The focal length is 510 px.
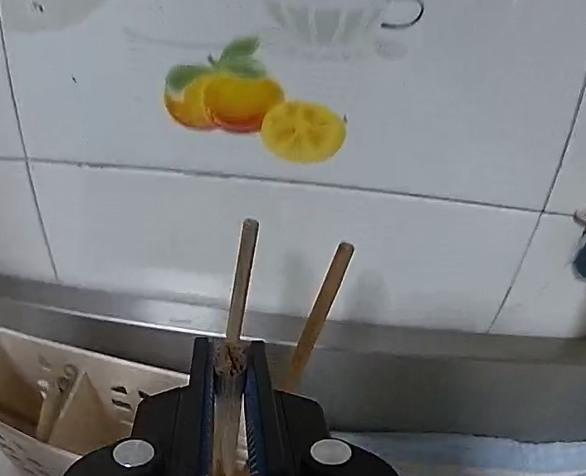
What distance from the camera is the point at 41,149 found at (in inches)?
11.56

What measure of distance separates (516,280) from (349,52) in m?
0.195

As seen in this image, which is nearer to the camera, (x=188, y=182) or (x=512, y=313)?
(x=188, y=182)

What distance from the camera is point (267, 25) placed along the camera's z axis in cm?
24.0

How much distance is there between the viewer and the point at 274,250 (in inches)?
13.02

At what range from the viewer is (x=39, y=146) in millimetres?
292

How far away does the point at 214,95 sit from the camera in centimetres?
26.7

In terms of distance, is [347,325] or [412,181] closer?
[412,181]

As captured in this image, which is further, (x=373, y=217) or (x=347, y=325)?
(x=347, y=325)

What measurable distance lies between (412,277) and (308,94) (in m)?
0.145

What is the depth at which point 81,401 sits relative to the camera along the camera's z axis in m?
0.287

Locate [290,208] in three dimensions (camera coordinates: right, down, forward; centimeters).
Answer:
(-0.2, -1.8, 31.0)

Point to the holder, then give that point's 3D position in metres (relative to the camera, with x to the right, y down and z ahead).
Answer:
(25, 394), at (-0.186, 0.113, 0.314)

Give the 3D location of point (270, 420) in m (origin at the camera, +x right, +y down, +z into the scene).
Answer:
(-0.004, 0.036, 0.096)

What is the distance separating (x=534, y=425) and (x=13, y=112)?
1.558ft

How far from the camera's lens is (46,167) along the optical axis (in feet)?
0.992

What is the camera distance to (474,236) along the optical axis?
31.2 centimetres

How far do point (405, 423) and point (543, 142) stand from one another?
249mm
